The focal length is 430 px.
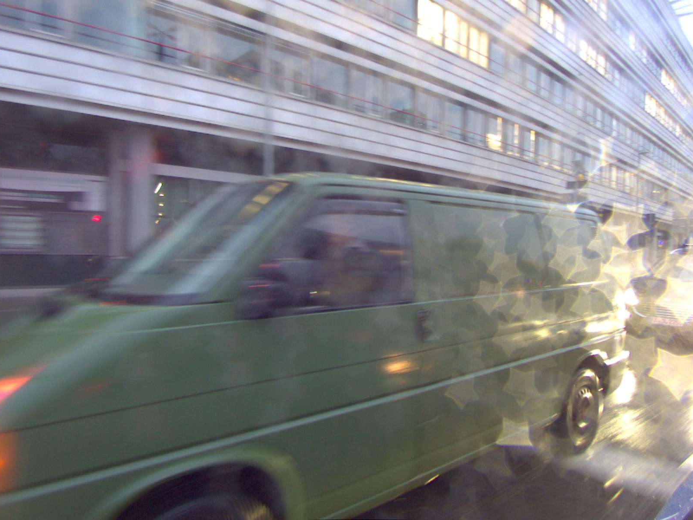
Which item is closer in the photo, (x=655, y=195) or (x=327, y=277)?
(x=327, y=277)

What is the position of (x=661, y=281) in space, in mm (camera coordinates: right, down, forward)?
(5455, 351, 7233)

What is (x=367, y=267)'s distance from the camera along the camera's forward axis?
91.0 inches

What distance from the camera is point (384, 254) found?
7.93ft

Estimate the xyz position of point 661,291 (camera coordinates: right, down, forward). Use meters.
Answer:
(5.48, 0.53, 7.27)

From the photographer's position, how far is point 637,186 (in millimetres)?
31368

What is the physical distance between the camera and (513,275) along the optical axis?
2.67 metres

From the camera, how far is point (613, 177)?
27.5 meters

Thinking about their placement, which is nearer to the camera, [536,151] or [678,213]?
[536,151]

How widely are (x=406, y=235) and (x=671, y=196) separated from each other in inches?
1804

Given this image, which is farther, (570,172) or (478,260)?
(570,172)

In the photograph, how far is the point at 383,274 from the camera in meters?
2.24

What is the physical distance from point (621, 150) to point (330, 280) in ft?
108

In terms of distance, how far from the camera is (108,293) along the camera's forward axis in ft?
6.30

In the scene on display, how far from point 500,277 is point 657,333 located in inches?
252

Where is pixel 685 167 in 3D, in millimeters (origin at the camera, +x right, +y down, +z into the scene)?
(33808, -8902, 41478)

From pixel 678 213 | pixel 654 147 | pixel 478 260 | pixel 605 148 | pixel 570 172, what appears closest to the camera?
pixel 478 260

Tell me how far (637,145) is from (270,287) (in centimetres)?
3566

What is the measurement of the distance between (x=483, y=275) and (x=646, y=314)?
21.4ft

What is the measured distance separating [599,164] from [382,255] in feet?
98.9

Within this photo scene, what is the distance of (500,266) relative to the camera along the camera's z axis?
2.59 metres

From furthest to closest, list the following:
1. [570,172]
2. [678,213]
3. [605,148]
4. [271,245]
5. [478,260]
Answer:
[678,213] → [605,148] → [570,172] → [478,260] → [271,245]

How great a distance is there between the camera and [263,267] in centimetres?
168
